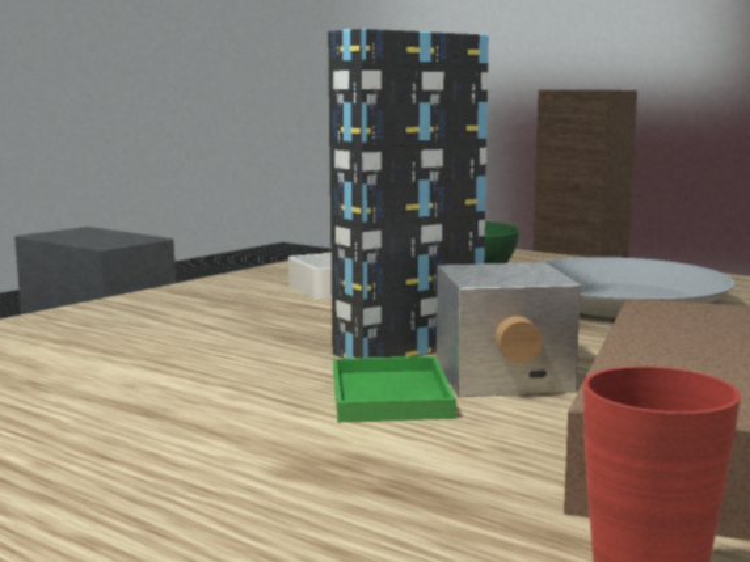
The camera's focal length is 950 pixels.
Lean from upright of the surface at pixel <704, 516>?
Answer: 6 degrees.
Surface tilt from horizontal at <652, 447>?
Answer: 85 degrees.
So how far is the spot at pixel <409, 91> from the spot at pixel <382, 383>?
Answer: 20.1 centimetres.
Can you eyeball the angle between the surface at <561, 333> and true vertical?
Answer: 0 degrees.
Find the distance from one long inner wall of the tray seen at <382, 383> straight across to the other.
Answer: 6.5 centimetres.
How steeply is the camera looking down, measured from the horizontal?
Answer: 11 degrees.
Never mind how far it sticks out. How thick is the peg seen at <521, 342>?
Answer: 2.7 centimetres.
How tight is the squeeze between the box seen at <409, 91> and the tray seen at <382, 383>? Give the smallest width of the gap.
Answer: 1.8 centimetres.
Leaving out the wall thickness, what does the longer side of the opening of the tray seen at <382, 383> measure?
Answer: 8.8 centimetres.
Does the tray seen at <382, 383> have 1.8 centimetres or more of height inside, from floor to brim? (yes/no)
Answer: No.
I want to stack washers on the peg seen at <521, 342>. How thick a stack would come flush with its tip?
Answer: 1.4 centimetres.
